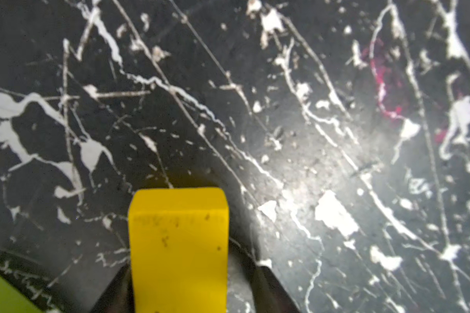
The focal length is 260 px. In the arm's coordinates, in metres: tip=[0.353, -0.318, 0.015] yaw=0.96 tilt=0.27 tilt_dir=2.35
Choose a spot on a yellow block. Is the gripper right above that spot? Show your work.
Yellow block: at (177, 269)
Where the gripper would land: (200, 281)
Error right in the image ≈ -0.008 m
Error up in the image ≈ 0.015 m
Image right, in the arm's axes = (cos(yaw), sin(yaw)) = (cos(0.96), sin(0.96)) = (0.574, 0.819)
Image up, in the arm's axes = (-sin(yaw), cos(yaw)) = (-0.819, 0.574)
Move = error right × image right + error up × image up = -0.008 × (0.574, 0.819) + 0.015 × (-0.819, 0.574) = (-0.017, 0.002) m
Goal = tip + move = (0.353, -0.318) + (-0.017, 0.002) = (0.336, -0.316) m
Length of the move = √((-0.017)² + 0.002²) = 0.017 m
Lined up (within 0.02 m)? 0.017 < 0.02, so yes
